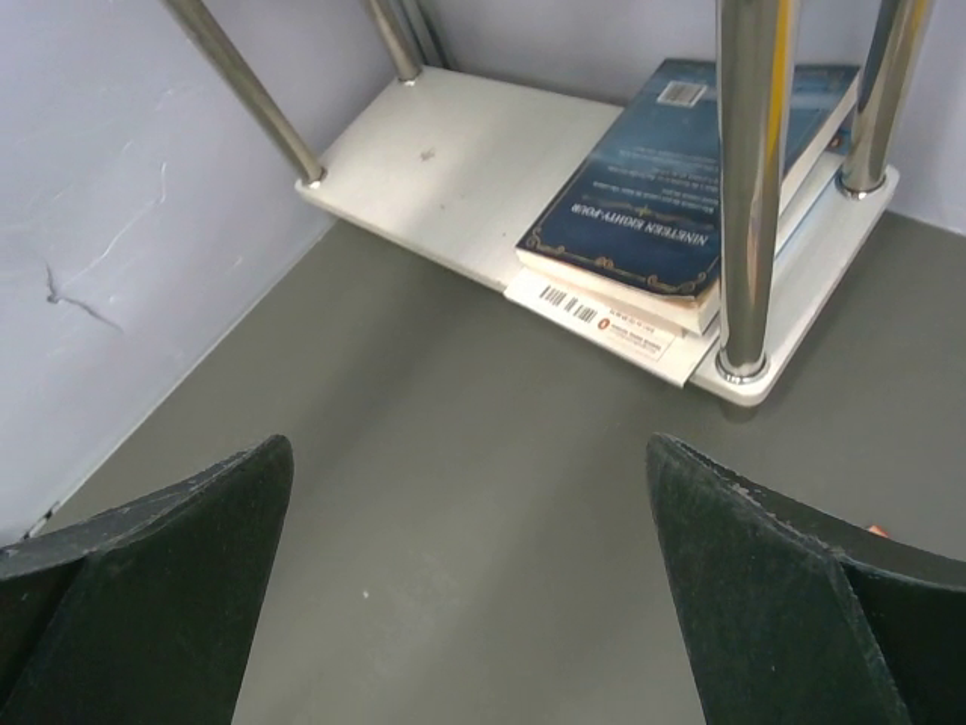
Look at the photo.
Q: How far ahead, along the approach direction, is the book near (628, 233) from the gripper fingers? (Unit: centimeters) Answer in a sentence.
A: Projected onto the approach axis, the distance from the fingertips to the book near (628, 233) comes to 23.8 centimetres.
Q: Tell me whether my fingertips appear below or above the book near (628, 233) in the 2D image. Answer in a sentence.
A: The fingertips appear below the book near (628, 233) in the 2D image.
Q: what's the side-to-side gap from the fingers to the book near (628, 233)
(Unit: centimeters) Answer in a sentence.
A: To be in line with the book near (628, 233), the fingertips should slide 10.1 centimetres to the right.
